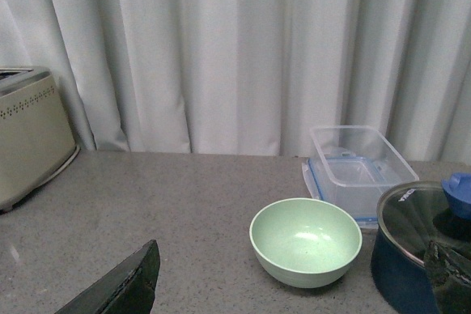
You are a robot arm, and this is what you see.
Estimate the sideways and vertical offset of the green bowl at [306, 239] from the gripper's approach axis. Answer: 0.057 meters right and 0.234 meters down
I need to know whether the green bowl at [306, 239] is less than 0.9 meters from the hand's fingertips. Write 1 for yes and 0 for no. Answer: 1
